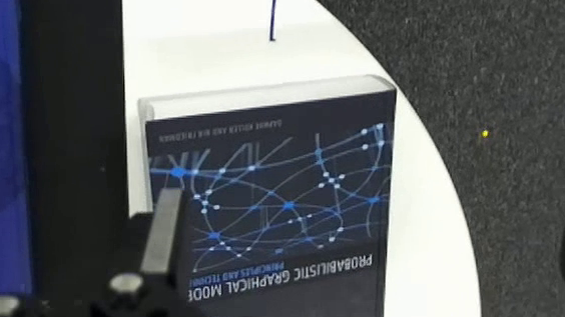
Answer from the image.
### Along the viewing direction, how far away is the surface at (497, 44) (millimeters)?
Roughly 1528 millimeters

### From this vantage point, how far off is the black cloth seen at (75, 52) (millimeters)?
Roughly 508 millimeters

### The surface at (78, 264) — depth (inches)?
Roughly 22.6 inches

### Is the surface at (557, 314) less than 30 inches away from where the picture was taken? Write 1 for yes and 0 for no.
0

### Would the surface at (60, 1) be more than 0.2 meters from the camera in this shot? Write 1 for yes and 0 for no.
1

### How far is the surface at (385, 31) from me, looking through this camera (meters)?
Roughly 1.421 meters

